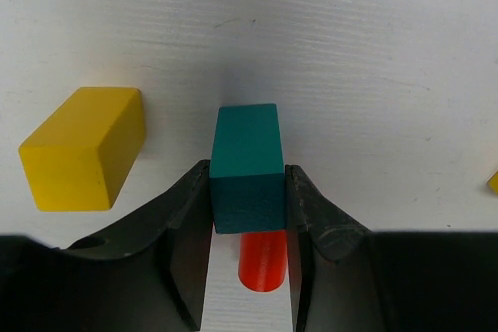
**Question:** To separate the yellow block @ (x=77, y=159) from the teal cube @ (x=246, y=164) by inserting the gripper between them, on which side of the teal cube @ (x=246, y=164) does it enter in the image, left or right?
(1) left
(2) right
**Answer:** 1

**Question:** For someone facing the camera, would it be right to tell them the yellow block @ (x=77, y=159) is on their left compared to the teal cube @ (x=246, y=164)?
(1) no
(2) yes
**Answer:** 1

